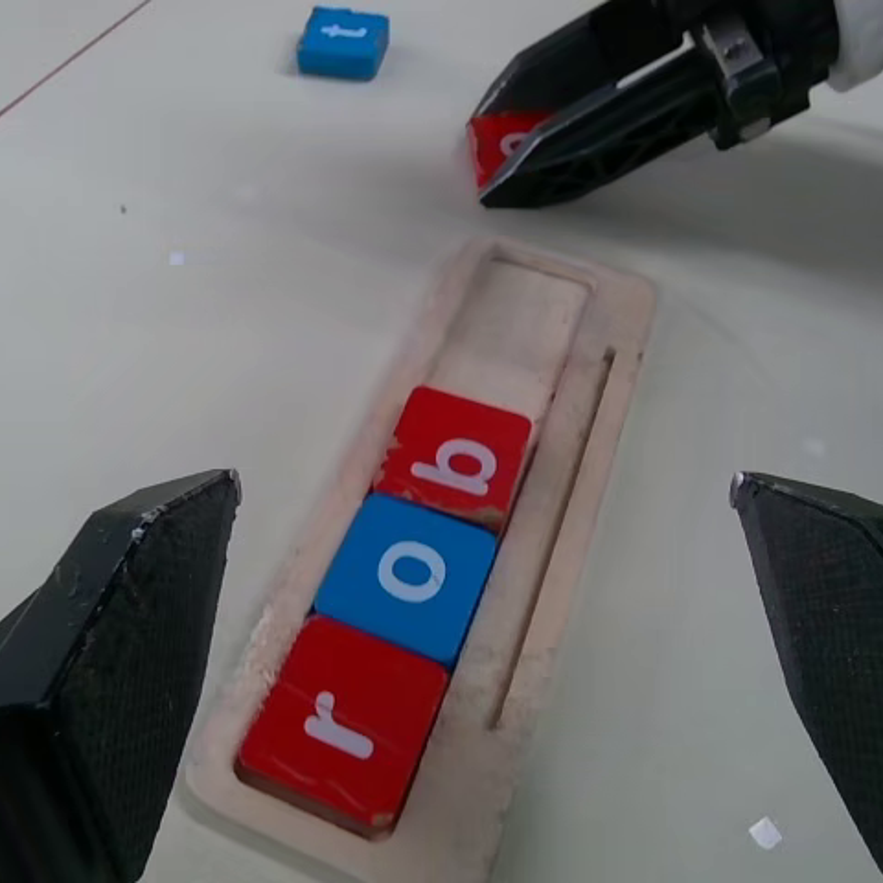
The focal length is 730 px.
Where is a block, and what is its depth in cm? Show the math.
Pixel: (333, 744)
Edge pixels: (307, 810), (378, 641)
Size in pixels = √((378 - 307)² + (810 - 641)²) = 183 px
Actual size ≈ 3.3 cm
Depth = focal length × actual size / size in pixels = 730 × 3.3 / 183 = 13.2 cm
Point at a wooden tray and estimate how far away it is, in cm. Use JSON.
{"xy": [528, 332], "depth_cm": 20.4}
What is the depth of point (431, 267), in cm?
21.9
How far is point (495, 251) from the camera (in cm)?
22.2
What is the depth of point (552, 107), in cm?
24.1
